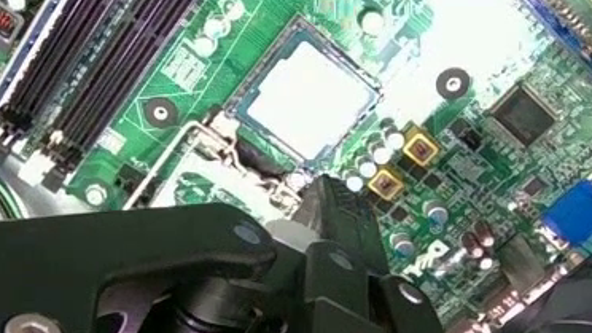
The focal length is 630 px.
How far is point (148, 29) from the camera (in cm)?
20.9
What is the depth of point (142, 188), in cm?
23.2
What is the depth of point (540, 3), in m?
0.204
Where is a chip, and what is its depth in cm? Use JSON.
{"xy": [521, 113], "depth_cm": 23.0}
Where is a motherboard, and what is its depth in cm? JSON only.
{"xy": [524, 62], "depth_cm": 22.2}
